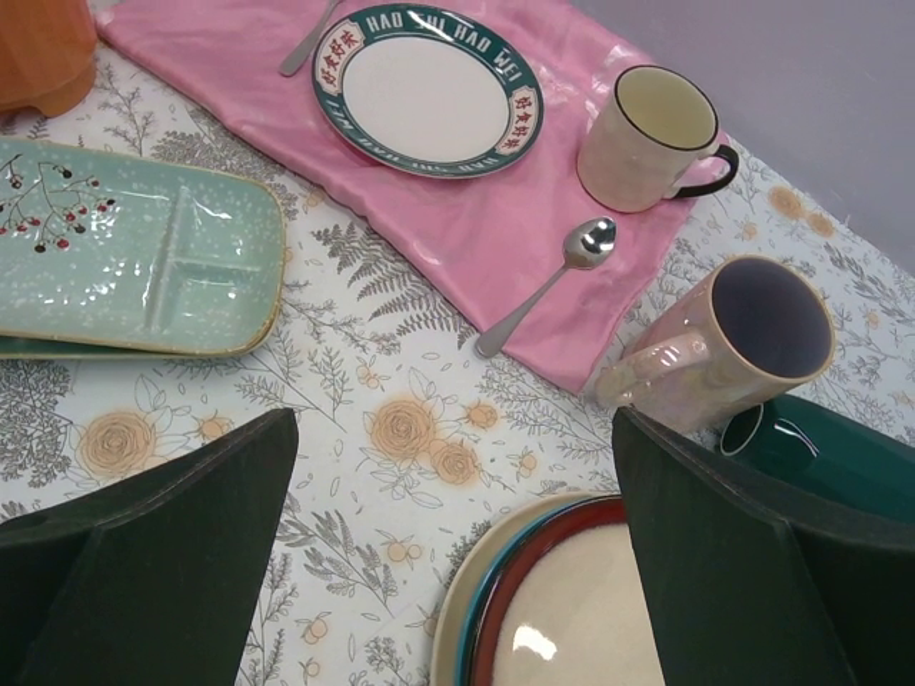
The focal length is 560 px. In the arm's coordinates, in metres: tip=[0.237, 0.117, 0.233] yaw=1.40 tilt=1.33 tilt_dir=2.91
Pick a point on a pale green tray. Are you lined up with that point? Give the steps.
Pale green tray: at (130, 250)
Spot straight below the gripper: (378, 535)
Error right in the picture ≈ -0.170 m
Error up in the picture ≈ 0.161 m
Picture right, in the arm's axes = (cos(yaw), sin(yaw)) = (cos(1.40), sin(1.40)) = (0.170, 0.985)
Picture up, in the arm's axes = (-sin(yaw), cos(yaw)) = (-0.985, 0.170)
Move = error right × picture right + error up × picture up = -0.170 × (0.170, 0.985) + 0.161 × (-0.985, 0.170) = (-0.187, -0.140) m
New position = tip + move = (0.237, 0.117) + (-0.187, -0.140) = (0.050, -0.023) m
Distance to move = √((-0.187)² + (-0.140)²) = 0.234 m
Lined up (within 0.02 m)? 0.234 ≥ 0.02, so no
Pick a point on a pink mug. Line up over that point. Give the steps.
Pink mug: at (722, 345)
Spot straight below the gripper: (378, 535)
Error right in the picture ≈ 0.178 m
Error up in the picture ≈ 0.093 m
Picture right, in the arm's axes = (cos(yaw), sin(yaw)) = (cos(1.40), sin(1.40)) = (0.170, 0.985)
Picture up, in the arm's axes = (-sin(yaw), cos(yaw)) = (-0.985, 0.170)
Move = error right × picture right + error up × picture up = 0.178 × (0.170, 0.985) + 0.093 × (-0.985, 0.170) = (-0.061, 0.191) m
New position = tip + move = (0.237, 0.117) + (-0.061, 0.191) = (0.176, 0.308) m
Distance to move = √((-0.061)² + 0.191²) = 0.201 m
Lined up before the move (within 0.02 m)? 0.201 ≥ 0.02, so no
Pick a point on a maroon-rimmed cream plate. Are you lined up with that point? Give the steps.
Maroon-rimmed cream plate: at (565, 629)
Spot straight below the gripper: (378, 535)
Error right in the picture ≈ 0.102 m
Error up in the picture ≈ -0.052 m
Picture right, in the arm's axes = (cos(yaw), sin(yaw)) = (cos(1.40), sin(1.40)) = (0.170, 0.985)
Picture up, in the arm's axes = (-sin(yaw), cos(yaw)) = (-0.985, 0.170)
Move = error right × picture right + error up × picture up = 0.102 × (0.170, 0.985) + (-0.052) × (-0.985, 0.170) = (0.069, 0.092) m
New position = tip + move = (0.237, 0.117) + (0.069, 0.092) = (0.306, 0.209) m
Distance to move = √(0.069² + 0.092²) = 0.115 m
Lined up (within 0.02 m)? 0.115 ≥ 0.02, so no
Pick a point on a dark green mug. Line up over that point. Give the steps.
Dark green mug: at (829, 450)
Spot straight below the gripper: (378, 535)
Error right in the picture ≈ 0.277 m
Error up in the picture ≈ 0.049 m
Picture right, in the arm's axes = (cos(yaw), sin(yaw)) = (cos(1.40), sin(1.40)) = (0.170, 0.985)
Picture up, in the arm's axes = (-sin(yaw), cos(yaw)) = (-0.985, 0.170)
Move = error right × picture right + error up × picture up = 0.277 × (0.170, 0.985) + 0.049 × (-0.985, 0.170) = (-0.001, 0.281) m
New position = tip + move = (0.237, 0.117) + (-0.001, 0.281) = (0.236, 0.398) m
Distance to move = √((-0.001)² + 0.281²) = 0.281 m
Lined up before the move (within 0.02 m)? 0.281 ≥ 0.02, so no
